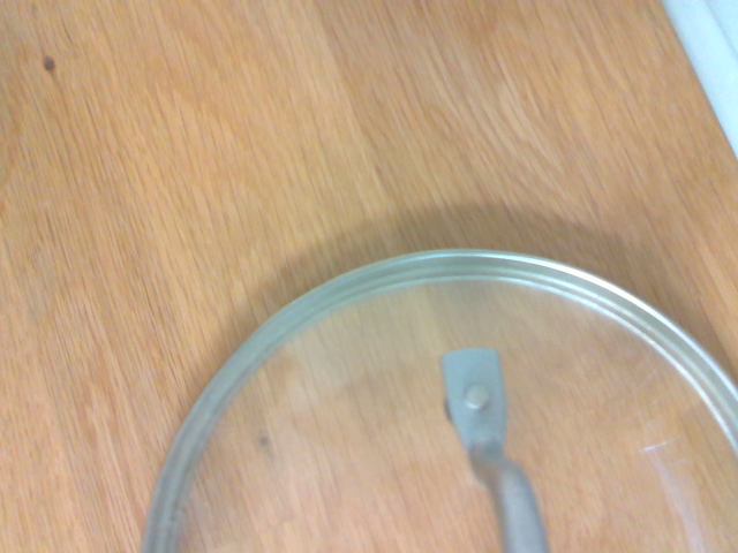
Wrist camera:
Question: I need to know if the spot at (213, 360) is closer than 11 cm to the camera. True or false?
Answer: False

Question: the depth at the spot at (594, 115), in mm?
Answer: 207 mm

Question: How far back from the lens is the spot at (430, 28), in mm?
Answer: 211 mm

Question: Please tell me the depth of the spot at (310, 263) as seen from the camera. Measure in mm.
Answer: 194 mm

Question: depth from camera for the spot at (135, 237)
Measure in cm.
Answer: 19.3 cm

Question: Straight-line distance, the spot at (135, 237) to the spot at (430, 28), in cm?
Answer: 10.6 cm

